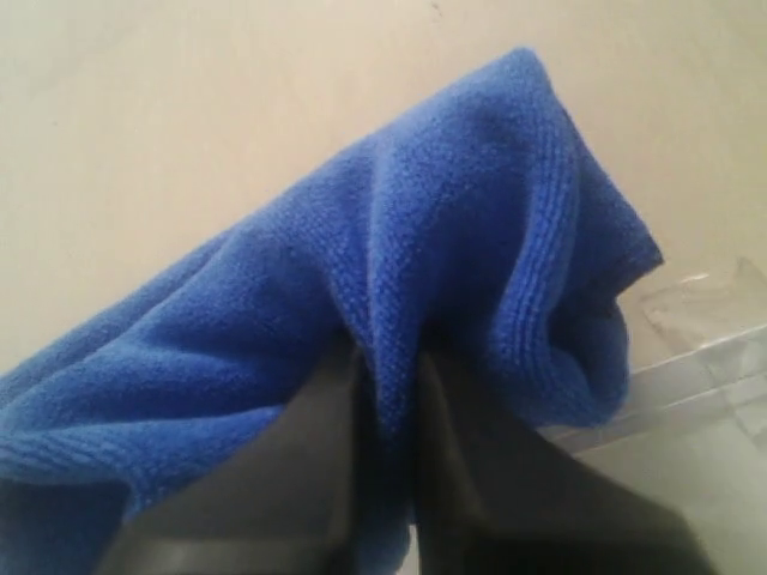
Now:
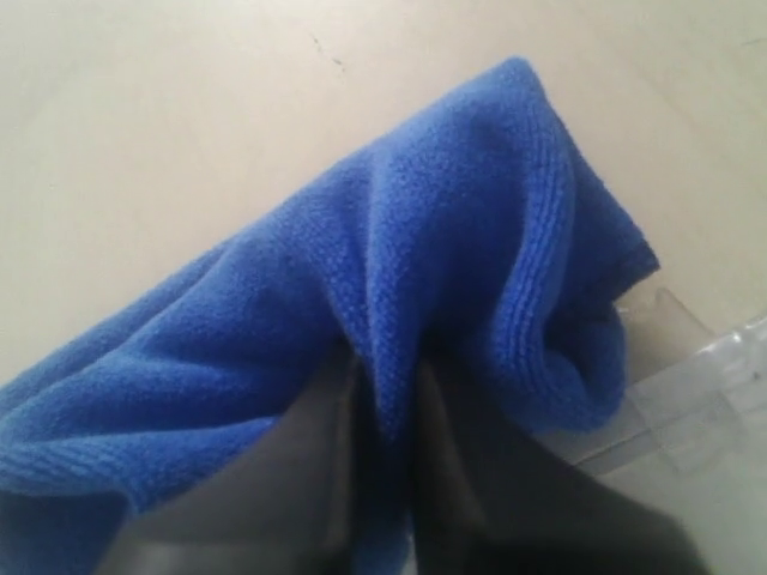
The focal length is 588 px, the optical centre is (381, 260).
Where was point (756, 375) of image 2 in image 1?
out of view
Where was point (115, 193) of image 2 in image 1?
[217, 134]
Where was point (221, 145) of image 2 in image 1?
[319, 96]
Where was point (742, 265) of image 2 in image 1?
out of view
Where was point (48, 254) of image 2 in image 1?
[153, 187]
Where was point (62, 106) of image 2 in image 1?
[164, 44]
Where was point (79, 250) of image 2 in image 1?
[183, 186]
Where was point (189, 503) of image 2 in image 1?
on the gripper
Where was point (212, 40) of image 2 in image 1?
out of view
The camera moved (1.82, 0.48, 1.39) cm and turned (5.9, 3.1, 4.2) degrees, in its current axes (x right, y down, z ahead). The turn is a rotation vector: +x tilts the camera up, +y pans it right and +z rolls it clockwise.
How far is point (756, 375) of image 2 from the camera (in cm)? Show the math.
Match in image 1: out of view, so can't triangulate
Depth ≈ 12.8 cm
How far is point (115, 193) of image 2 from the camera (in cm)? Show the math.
Match in image 1: (217, 134)
Lens distortion: small
Without the rotation = (217, 134) rotated by (-5.9, -3.1, -4.2) degrees = (178, 208)
Disparity in x = 178 − 115 = 63 px
Pixels from centre = 178 − 381 = -203 px
Depth = (focal length × move right − pixels from centre × move ahead) ÷ disparity = (588 × 1.82 − (-203) × 1.39) ÷ 63 = (1070.16 − (-282.17)) ÷ 63 = 1352.33 ÷ 63 = 21.5 cm
